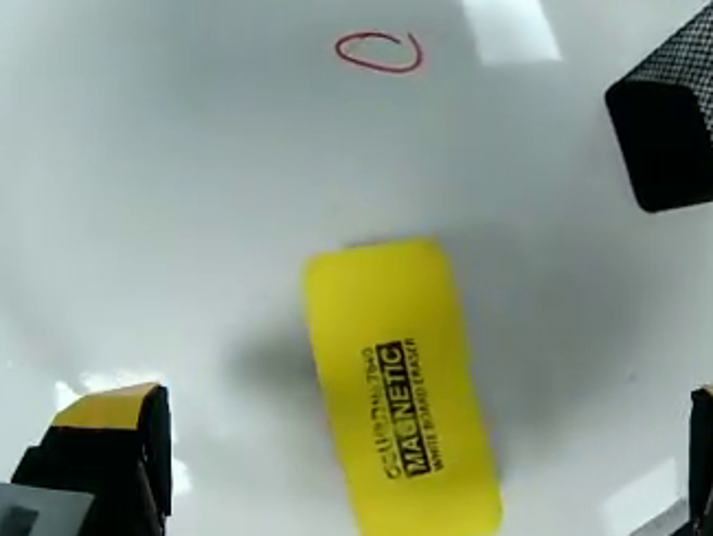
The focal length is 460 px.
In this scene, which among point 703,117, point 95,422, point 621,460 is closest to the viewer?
point 95,422

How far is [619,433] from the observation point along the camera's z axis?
0.177 metres

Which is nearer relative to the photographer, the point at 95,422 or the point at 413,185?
the point at 95,422

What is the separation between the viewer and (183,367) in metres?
0.163

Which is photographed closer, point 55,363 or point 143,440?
point 143,440

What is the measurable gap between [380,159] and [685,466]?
216mm

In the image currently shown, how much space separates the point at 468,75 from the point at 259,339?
14.6cm

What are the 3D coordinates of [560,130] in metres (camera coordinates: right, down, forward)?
(0.096, -0.064, 0.196)

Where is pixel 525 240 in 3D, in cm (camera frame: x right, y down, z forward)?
(7.1, -1.1, 18.6)

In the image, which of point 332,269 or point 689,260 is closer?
point 332,269

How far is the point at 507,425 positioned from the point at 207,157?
6.30 inches

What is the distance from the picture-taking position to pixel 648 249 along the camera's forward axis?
192 millimetres

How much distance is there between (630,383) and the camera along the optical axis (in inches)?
7.12

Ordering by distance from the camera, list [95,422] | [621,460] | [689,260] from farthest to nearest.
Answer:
[689,260] → [621,460] → [95,422]

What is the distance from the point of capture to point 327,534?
0.159 meters

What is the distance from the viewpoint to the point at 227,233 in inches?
6.78

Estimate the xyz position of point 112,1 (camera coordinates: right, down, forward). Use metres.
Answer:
(-0.128, -0.123, 0.179)

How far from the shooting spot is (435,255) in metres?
0.153

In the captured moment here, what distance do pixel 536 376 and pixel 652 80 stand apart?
14.6 cm

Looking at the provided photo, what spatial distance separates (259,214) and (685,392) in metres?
0.216

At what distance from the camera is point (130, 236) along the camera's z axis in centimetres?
16.7

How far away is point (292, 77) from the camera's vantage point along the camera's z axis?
0.184 m

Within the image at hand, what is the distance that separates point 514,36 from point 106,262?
21.6 centimetres
